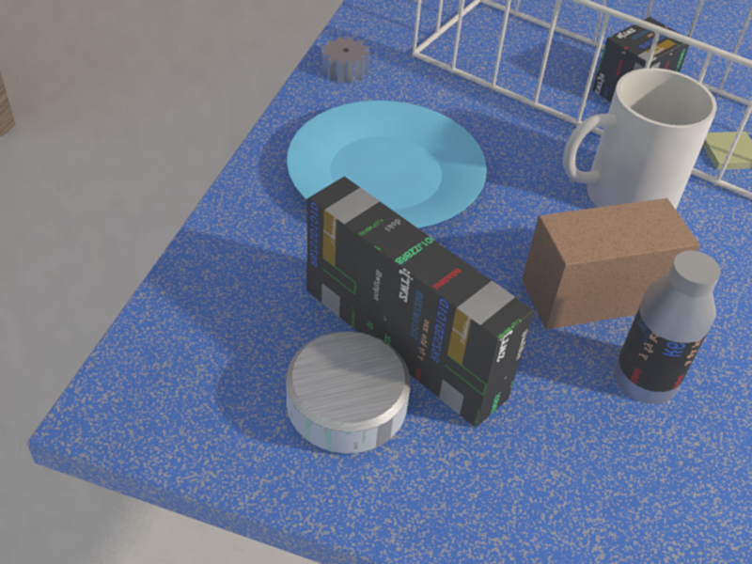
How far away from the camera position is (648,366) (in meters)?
0.637

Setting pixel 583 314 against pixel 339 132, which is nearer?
pixel 583 314

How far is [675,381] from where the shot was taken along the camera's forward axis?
646mm

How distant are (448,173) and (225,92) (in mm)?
1374

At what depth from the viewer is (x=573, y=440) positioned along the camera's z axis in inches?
25.11

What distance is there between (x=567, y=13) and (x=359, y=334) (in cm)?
56.1

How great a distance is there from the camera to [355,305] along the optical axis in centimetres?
67.4

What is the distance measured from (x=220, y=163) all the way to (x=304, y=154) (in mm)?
1142

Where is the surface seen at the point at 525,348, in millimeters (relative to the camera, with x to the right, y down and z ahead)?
(114, 50, 692)

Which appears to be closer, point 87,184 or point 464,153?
point 464,153

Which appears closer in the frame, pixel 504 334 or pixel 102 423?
pixel 504 334

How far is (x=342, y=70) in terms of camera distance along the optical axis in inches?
35.40

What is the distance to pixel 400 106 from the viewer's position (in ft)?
2.836

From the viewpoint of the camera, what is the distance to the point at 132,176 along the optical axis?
1869 millimetres

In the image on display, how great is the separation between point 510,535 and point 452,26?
604 millimetres

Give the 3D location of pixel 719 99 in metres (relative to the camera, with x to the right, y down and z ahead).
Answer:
(0.353, -0.188, 0.932)

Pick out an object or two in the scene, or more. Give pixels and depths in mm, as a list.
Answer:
- mug (642, 143): 737 mm
- plate (391, 158): 830 mm

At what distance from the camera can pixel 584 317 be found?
70.5cm
